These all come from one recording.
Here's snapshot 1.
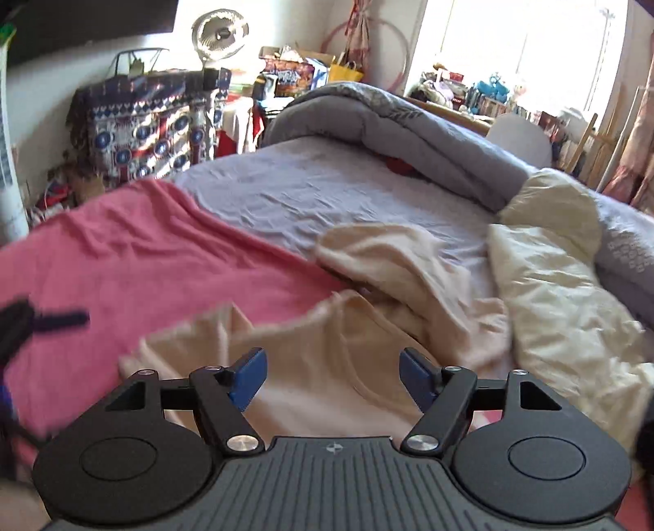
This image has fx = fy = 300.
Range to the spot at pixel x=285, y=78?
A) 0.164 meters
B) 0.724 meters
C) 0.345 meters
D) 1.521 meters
D
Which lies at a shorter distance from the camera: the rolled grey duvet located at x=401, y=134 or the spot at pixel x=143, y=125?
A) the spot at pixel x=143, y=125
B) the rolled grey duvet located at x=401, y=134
B
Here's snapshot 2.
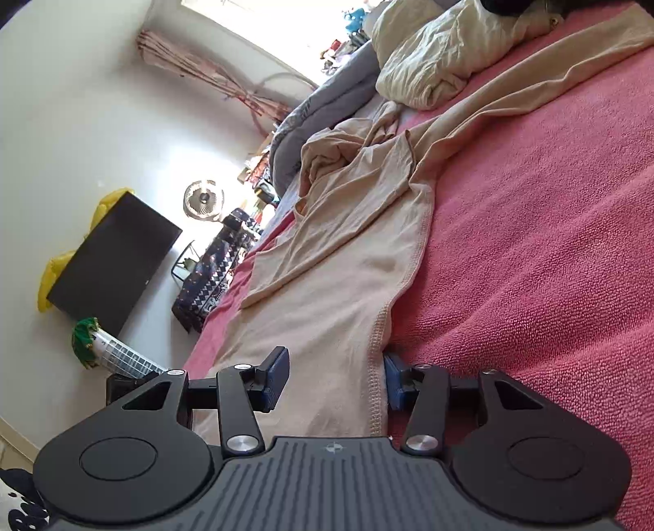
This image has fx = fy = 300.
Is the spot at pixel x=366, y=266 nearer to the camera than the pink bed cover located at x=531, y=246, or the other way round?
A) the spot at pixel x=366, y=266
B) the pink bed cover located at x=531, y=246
B
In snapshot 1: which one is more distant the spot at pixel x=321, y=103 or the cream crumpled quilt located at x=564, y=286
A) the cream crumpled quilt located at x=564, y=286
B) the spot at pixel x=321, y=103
B
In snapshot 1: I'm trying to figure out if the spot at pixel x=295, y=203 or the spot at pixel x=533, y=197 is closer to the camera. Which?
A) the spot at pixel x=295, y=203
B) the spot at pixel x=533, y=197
A
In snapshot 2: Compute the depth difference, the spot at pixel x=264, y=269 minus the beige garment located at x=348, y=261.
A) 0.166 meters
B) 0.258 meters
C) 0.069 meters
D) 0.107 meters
B
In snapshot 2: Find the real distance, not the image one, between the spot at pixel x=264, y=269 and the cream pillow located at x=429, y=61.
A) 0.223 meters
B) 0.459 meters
B
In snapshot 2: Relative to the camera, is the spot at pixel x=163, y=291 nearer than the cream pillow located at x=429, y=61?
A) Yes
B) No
B
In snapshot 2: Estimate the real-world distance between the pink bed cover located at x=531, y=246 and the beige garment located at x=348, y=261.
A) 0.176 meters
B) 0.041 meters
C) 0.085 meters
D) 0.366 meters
A
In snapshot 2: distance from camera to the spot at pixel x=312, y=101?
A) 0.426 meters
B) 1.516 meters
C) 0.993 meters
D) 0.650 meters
C
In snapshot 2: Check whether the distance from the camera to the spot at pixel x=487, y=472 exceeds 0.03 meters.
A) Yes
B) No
A
